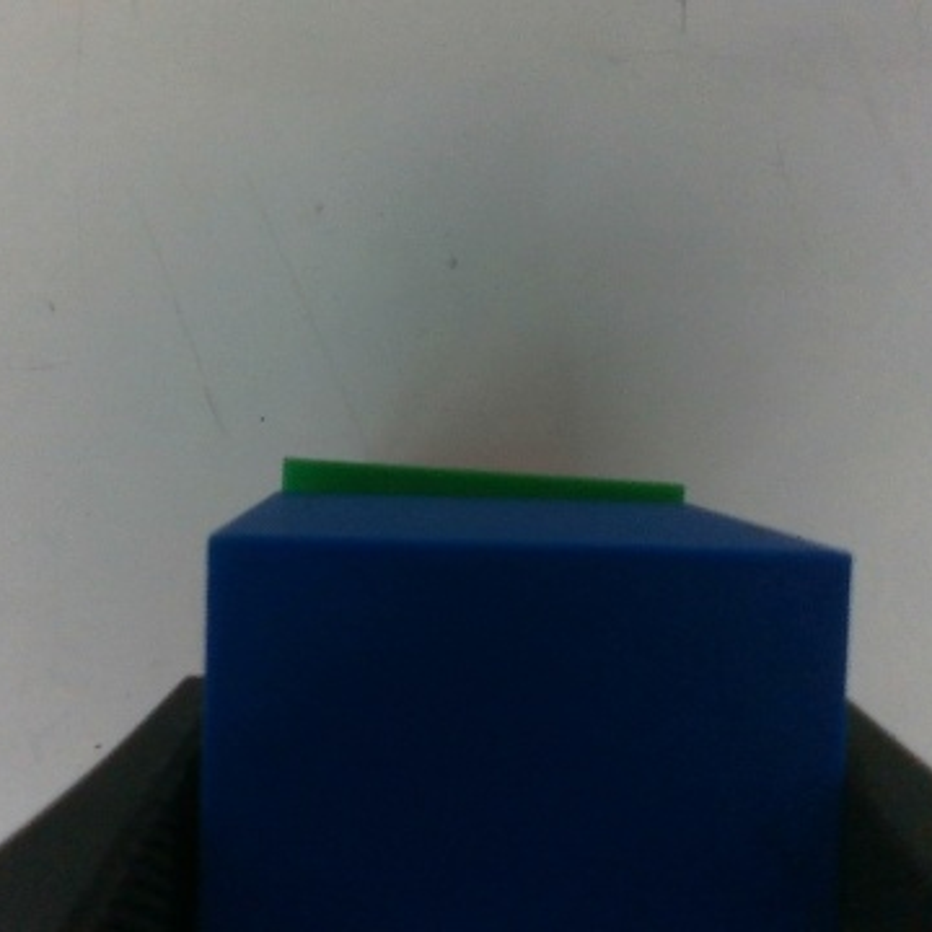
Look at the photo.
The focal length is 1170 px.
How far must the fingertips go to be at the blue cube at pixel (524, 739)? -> Around 2.1 cm, I'd say.
